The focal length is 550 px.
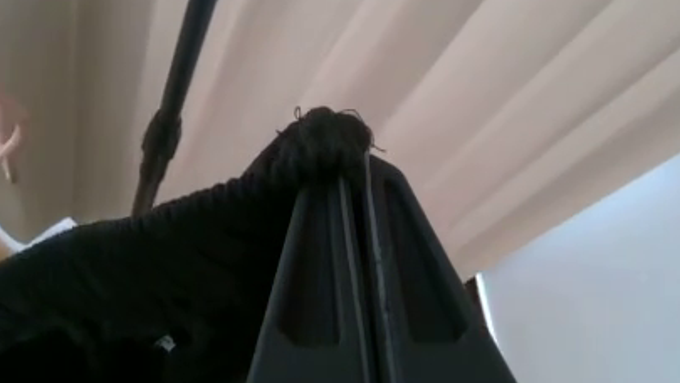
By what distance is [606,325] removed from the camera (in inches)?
46.35

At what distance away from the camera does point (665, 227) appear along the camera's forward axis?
1110 mm

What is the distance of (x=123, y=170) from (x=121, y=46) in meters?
0.28

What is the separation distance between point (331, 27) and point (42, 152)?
22.90 inches

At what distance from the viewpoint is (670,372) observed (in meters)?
1.03

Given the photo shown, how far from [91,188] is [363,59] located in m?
0.61

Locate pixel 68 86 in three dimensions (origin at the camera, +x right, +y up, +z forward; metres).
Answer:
(-0.448, 0.173, 0.861)

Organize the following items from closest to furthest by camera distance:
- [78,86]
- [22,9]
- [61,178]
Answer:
[22,9] < [78,86] < [61,178]

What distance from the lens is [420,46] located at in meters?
0.82

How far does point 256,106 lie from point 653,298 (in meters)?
0.87

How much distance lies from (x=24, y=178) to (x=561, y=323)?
119.9 cm

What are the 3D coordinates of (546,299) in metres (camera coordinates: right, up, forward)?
(0.503, -0.266, 1.340)

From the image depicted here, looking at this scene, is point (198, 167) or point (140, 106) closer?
point (140, 106)

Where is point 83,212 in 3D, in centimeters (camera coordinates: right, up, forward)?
(-56.1, -4.6, 114.3)

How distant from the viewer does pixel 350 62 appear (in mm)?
839

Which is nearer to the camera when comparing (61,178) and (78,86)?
(78,86)

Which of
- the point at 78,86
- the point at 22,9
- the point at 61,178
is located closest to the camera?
the point at 22,9

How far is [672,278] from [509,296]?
43.8 cm

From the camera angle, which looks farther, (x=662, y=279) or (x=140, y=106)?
(x=662, y=279)

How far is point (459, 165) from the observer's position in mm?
1175

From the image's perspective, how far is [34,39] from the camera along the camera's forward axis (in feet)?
2.43

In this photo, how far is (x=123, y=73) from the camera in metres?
0.77

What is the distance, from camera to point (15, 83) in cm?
77.5
